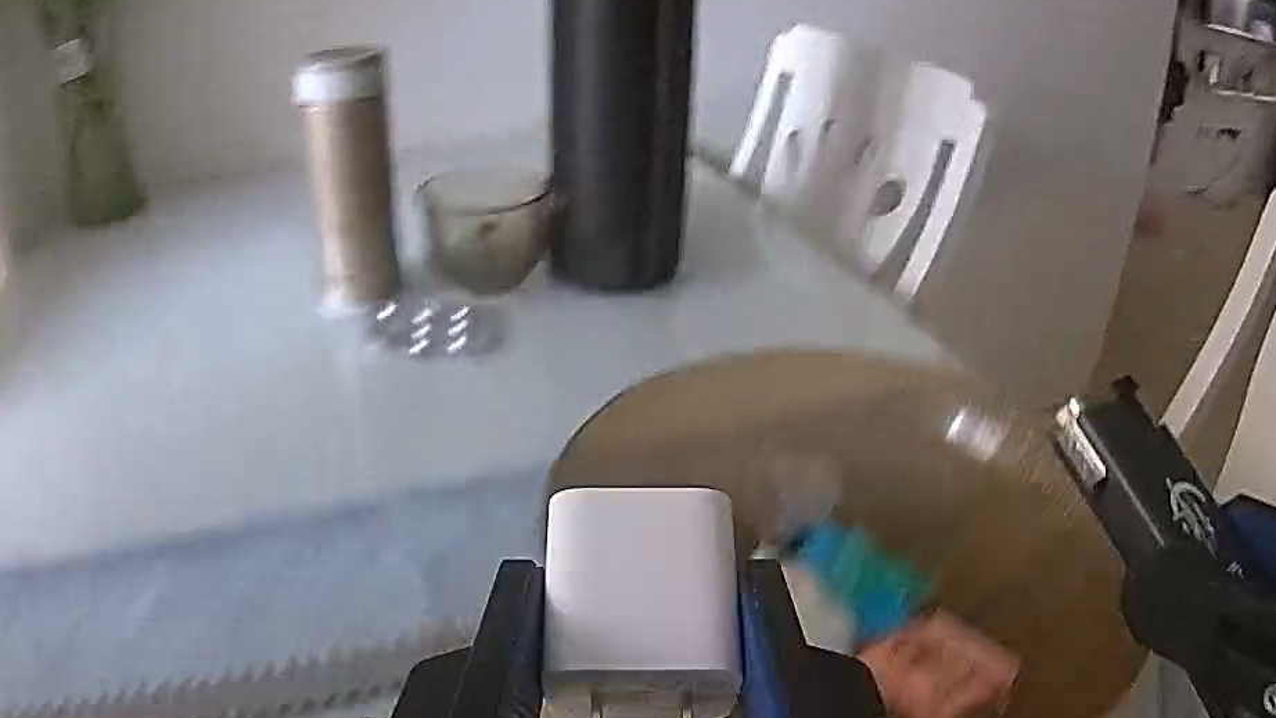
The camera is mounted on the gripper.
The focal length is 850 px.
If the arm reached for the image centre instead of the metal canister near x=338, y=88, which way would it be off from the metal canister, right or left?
right
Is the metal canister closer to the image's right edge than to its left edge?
no
